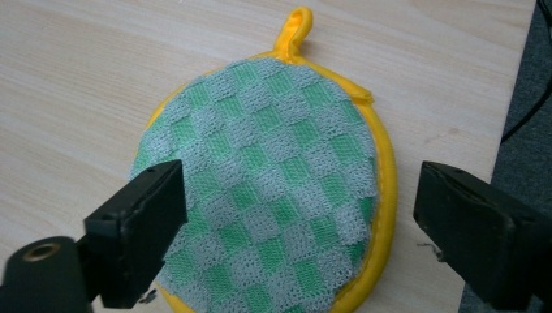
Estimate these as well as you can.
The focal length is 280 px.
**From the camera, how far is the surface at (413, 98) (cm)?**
About 13.9 cm.

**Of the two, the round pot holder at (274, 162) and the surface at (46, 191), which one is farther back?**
The surface at (46, 191).

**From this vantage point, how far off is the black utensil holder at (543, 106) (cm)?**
I can't spot any black utensil holder.

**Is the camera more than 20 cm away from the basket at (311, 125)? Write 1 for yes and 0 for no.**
No basket in view, so I can't say.

